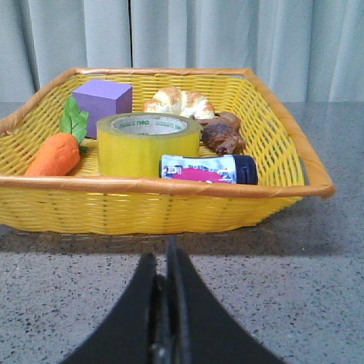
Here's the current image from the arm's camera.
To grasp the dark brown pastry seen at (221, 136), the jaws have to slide right.
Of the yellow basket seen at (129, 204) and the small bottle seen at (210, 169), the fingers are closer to the yellow basket.
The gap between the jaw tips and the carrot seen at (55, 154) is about 288 mm.
